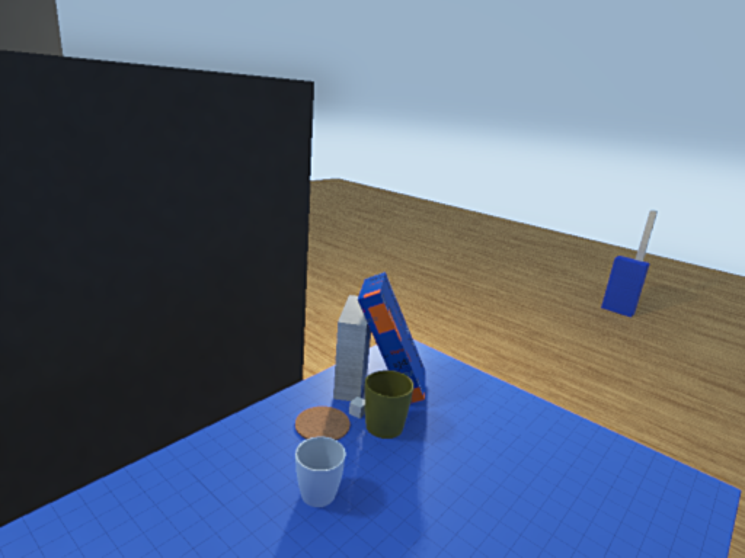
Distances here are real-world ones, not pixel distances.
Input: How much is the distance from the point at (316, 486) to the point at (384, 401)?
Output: 7.4 inches
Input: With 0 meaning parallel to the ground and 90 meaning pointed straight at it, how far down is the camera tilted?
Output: 21 degrees
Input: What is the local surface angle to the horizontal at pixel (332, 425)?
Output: 0 degrees
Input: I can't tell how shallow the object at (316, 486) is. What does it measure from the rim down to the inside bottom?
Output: 2.8 inches
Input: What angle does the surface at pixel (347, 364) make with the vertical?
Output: 0 degrees
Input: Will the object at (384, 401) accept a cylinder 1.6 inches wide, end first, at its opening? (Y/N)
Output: Y
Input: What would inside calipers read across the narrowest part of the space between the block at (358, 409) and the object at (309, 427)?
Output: 0.4 inches
